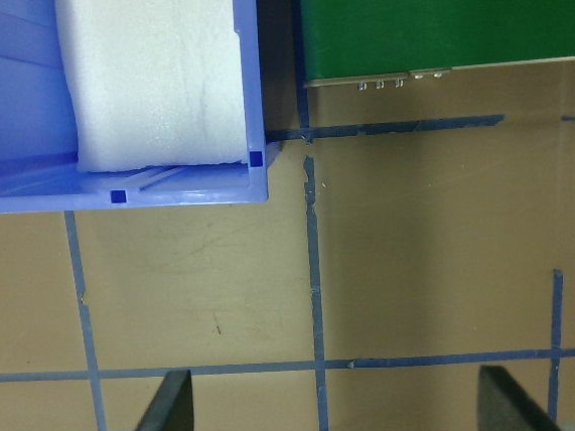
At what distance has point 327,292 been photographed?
18.59 inches

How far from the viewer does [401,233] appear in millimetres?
456

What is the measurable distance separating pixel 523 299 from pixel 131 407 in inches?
16.76

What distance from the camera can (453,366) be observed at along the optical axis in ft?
1.58

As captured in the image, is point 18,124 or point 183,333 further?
point 183,333

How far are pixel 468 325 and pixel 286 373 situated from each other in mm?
194

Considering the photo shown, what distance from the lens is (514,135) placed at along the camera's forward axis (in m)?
0.43

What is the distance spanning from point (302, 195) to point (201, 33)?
171 mm

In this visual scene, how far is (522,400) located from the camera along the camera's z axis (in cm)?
12.0

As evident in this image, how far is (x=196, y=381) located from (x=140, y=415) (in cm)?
7.6

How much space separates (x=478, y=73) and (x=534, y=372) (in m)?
0.31

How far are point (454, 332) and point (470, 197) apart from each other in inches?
5.50

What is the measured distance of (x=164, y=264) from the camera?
474 millimetres

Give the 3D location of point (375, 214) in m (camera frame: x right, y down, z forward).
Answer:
(0.085, 0.000, 0.454)

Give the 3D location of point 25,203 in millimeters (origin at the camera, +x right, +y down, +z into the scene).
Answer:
(-181, -8, 325)

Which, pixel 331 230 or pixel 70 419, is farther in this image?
pixel 70 419

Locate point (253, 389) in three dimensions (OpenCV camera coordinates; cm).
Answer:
(-3.6, 18.5, 49.8)

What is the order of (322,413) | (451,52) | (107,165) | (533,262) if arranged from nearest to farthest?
(451,52) → (107,165) → (533,262) → (322,413)

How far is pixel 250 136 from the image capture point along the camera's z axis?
1.007 feet

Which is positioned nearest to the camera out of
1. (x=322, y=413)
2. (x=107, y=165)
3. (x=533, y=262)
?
(x=107, y=165)

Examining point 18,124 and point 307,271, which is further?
point 307,271

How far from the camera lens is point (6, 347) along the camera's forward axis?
502 mm

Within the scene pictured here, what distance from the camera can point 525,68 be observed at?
0.42 meters
